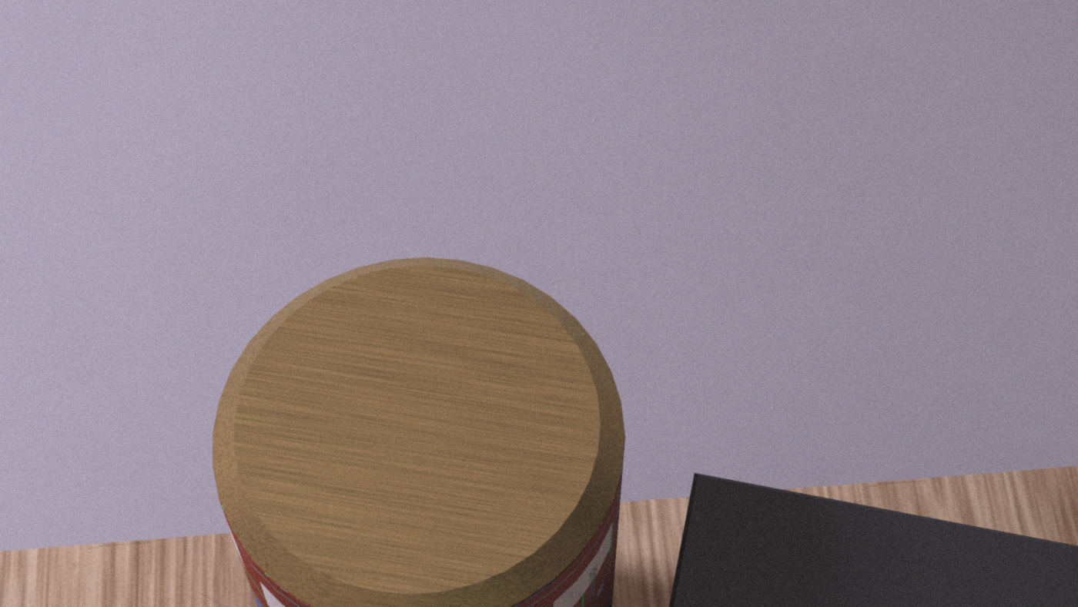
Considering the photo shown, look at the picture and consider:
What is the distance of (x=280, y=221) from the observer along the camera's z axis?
1.537ft

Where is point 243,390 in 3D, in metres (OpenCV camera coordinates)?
(-0.047, 0.014, 0.307)

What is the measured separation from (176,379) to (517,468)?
16.8 centimetres

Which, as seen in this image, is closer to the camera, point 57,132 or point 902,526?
point 902,526

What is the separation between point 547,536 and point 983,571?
0.259 feet

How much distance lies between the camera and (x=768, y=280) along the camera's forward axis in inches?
18.09

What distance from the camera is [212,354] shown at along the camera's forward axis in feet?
1.477

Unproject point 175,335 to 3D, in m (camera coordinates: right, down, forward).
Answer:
(-0.086, 0.008, 0.453)

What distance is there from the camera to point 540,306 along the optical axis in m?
0.315

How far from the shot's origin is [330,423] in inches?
11.98

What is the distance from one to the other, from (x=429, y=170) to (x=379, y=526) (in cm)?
19.3

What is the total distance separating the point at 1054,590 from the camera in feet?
1.051

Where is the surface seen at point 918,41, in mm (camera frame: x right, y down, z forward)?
(98, -68, 495)

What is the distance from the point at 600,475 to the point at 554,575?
18 millimetres

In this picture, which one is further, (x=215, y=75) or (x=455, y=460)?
(x=215, y=75)

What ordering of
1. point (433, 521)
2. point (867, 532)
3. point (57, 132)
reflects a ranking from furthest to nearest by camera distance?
point (57, 132), point (867, 532), point (433, 521)

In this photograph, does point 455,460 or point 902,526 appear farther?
point 902,526

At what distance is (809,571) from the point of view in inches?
12.69

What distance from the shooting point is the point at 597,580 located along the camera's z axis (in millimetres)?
320

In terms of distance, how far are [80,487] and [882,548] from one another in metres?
0.194

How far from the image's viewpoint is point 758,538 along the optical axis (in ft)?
1.068

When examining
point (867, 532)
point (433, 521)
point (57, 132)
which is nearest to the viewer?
point (433, 521)
